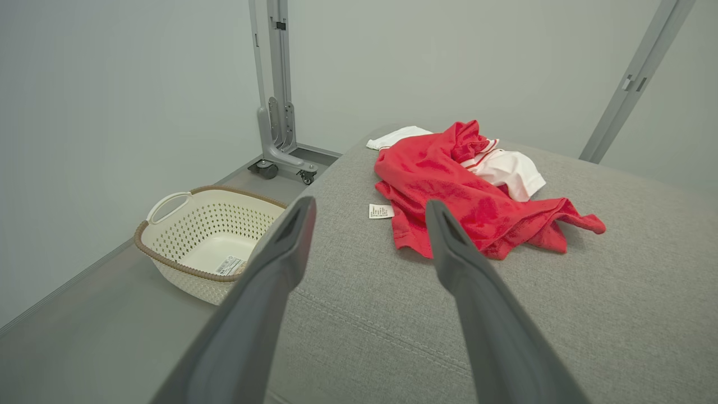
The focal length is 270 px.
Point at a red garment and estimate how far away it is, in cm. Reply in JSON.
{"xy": [495, 220], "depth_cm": 28.5}
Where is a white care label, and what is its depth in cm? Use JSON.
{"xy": [380, 211], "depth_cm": 33.2}
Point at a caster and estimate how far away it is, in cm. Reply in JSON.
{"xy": [267, 171], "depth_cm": 100.9}
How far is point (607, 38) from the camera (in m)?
0.598
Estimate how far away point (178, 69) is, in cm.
64.0
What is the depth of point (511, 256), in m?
0.284
